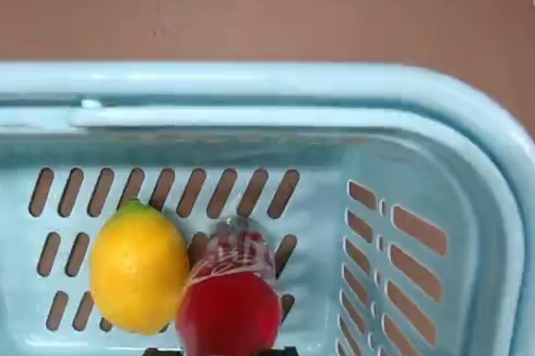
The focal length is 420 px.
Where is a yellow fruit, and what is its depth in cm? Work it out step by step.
Location: (138, 268)
Opposite edges: (112, 323), (165, 216)
Size in the image = sqrt((165 - 112)**2 + (323 - 216)**2) = 119 px
True size ~ 7.7 cm
Depth = focal length * true size / size in the image = 420 * 7.7 / 119 = 27.2 cm
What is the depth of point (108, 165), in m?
0.30
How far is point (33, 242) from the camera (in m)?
0.32
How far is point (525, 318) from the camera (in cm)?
13.0
